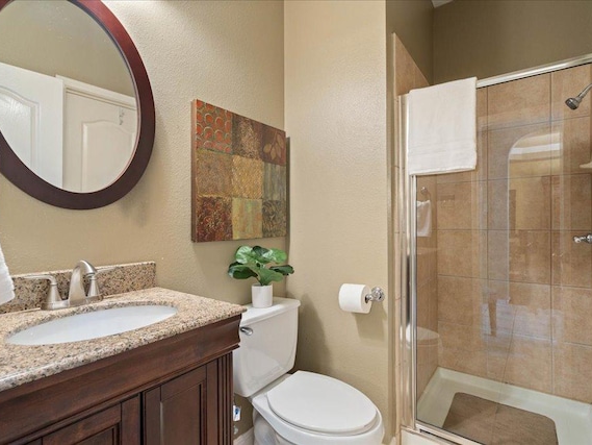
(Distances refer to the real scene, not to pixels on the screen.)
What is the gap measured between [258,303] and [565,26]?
8.54 ft

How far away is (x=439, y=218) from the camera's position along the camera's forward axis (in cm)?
192

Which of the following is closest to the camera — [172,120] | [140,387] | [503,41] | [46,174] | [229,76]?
[140,387]

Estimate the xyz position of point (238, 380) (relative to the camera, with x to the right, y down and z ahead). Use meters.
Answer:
(-0.24, 0.67, 1.38)

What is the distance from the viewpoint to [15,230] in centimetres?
99

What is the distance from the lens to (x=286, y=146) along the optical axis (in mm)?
1971

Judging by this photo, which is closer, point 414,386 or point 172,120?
point 172,120

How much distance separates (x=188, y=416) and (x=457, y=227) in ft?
5.82

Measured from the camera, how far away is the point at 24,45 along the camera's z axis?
103 centimetres

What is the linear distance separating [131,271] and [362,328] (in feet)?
3.72

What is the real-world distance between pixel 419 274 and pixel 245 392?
108 centimetres

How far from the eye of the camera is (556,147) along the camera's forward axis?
1772 millimetres

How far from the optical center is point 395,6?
5.72 feet

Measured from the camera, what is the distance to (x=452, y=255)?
2051mm

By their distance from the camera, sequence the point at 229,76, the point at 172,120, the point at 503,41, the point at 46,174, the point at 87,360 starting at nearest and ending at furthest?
the point at 87,360, the point at 46,174, the point at 172,120, the point at 229,76, the point at 503,41

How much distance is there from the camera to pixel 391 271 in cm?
165

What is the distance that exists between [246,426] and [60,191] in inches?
55.1

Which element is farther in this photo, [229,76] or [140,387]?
[229,76]

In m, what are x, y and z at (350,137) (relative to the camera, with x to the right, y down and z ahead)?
(0.29, -0.46, 1.74)

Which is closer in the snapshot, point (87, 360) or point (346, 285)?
point (87, 360)

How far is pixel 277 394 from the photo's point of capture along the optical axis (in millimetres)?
1420

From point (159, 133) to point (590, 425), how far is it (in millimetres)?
2588

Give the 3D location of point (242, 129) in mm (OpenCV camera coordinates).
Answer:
(-267, -469, 1655)
